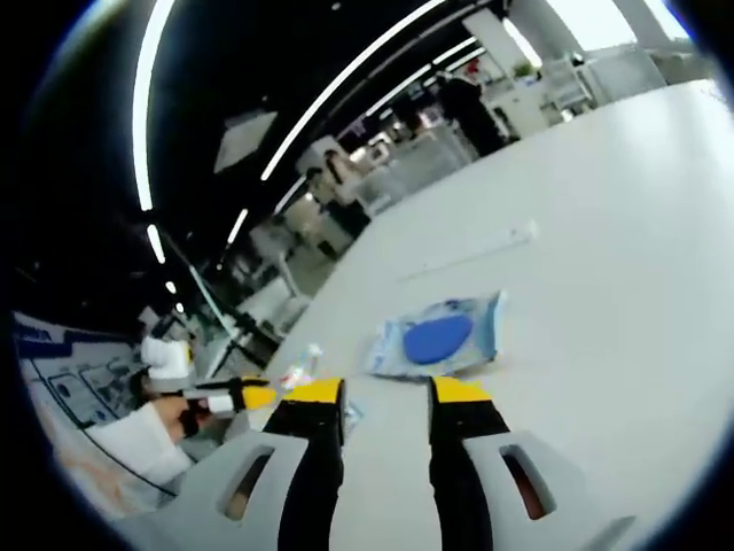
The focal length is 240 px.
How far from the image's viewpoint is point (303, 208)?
464.3cm

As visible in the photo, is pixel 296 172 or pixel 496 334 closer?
pixel 496 334

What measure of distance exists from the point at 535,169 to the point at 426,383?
551mm

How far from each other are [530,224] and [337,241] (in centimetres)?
455.1

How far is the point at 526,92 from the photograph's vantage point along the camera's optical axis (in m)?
1.86

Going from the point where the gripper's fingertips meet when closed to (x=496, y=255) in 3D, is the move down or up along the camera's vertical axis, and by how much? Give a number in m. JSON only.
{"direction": "up", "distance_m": 0.078}

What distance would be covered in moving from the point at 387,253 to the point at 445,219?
200mm

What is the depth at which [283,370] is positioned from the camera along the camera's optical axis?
0.57 meters

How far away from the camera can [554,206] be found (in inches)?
13.48

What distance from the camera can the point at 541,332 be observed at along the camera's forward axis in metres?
0.22

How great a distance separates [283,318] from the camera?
1.83 metres

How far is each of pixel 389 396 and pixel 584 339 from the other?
25.0cm

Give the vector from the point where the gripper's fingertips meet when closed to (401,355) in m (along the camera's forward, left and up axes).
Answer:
(0.209, -0.019, -0.070)

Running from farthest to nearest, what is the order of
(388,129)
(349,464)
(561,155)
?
(388,129) → (561,155) → (349,464)

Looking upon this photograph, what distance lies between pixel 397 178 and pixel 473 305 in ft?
3.11

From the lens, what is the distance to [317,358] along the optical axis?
472 millimetres

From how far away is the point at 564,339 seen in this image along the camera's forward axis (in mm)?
189

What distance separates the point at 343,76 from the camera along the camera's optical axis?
3.09m

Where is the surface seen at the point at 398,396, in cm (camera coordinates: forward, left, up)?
(28.7, -2.3, -16.7)

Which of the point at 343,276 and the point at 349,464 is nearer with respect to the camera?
the point at 349,464

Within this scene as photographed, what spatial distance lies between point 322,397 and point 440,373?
21.2cm

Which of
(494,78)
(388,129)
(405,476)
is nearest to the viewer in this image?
(405,476)

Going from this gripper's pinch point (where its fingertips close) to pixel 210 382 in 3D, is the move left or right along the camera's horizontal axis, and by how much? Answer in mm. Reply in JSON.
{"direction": "left", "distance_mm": 261}

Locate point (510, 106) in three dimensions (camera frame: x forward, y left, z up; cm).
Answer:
(203.6, -149.2, 186.8)

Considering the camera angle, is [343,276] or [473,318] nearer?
[473,318]

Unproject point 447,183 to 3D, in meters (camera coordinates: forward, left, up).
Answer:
(0.852, -0.251, 0.323)

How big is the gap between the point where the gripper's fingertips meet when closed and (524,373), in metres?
0.16
